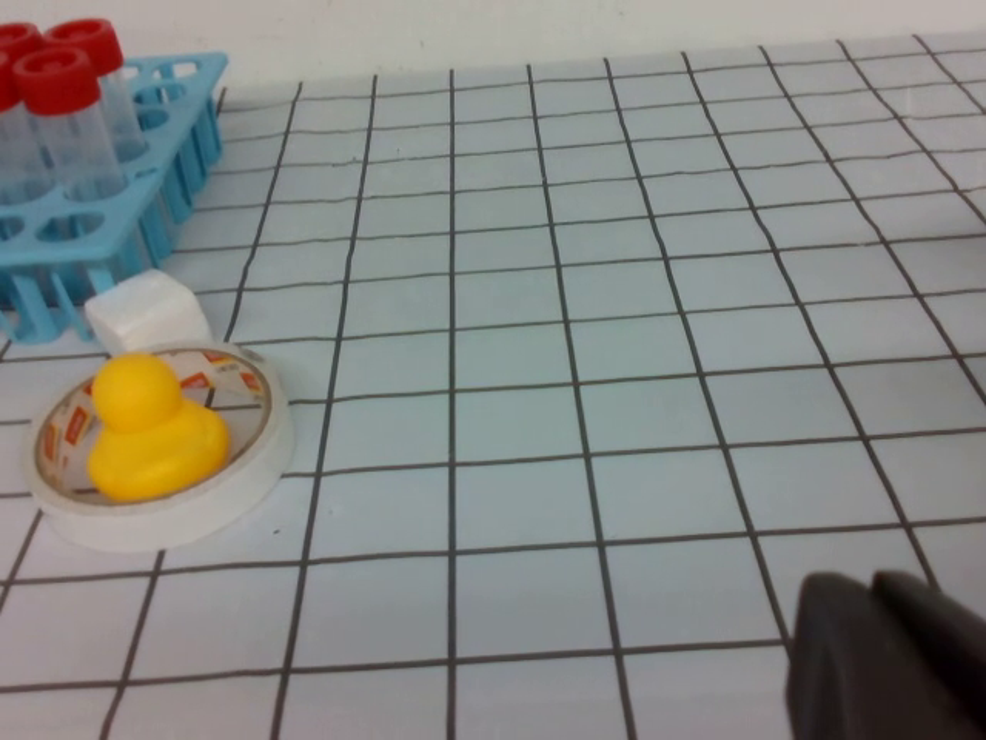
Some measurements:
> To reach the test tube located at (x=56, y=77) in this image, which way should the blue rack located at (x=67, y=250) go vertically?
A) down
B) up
B)
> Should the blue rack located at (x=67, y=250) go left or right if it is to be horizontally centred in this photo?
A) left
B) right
B)
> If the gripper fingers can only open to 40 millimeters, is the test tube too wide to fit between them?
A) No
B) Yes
A)
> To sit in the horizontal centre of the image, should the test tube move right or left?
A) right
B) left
A)
